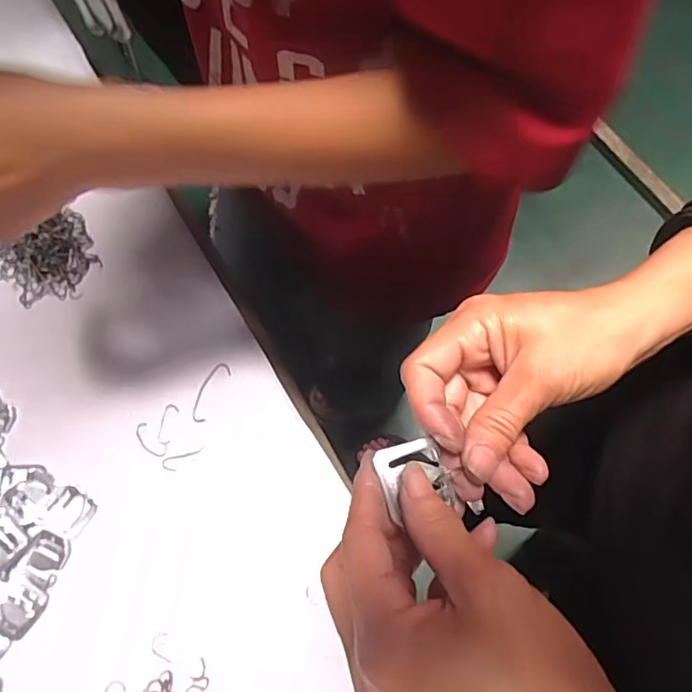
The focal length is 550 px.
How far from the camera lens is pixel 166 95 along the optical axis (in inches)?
9.83

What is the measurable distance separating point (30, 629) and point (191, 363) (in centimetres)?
21.3

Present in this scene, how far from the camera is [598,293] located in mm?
242

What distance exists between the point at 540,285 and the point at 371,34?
3.349 feet

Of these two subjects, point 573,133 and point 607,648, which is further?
point 607,648

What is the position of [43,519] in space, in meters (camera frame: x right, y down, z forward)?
(-0.220, 0.126, 0.411)

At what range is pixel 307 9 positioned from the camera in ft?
0.93

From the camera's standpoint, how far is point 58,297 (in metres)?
0.48

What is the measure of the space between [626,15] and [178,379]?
0.37m

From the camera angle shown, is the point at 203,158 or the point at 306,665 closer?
the point at 203,158

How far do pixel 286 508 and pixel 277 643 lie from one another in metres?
0.09

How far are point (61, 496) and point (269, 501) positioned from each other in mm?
153

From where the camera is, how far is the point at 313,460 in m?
0.42

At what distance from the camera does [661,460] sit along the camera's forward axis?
1.074 feet

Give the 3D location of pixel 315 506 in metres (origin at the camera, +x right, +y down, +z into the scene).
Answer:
(-0.022, 0.118, 0.408)

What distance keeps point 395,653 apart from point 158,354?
340mm

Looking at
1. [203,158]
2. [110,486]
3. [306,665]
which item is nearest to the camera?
[203,158]

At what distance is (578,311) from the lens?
0.24 metres

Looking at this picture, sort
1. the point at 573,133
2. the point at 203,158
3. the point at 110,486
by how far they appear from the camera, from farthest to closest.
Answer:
the point at 110,486
the point at 203,158
the point at 573,133

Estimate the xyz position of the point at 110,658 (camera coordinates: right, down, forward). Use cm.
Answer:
(-16.0, 21.2, 38.3)

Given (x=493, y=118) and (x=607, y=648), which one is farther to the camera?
(x=607, y=648)

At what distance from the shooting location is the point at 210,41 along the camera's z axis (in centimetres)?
39.5

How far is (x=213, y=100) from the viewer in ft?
0.83
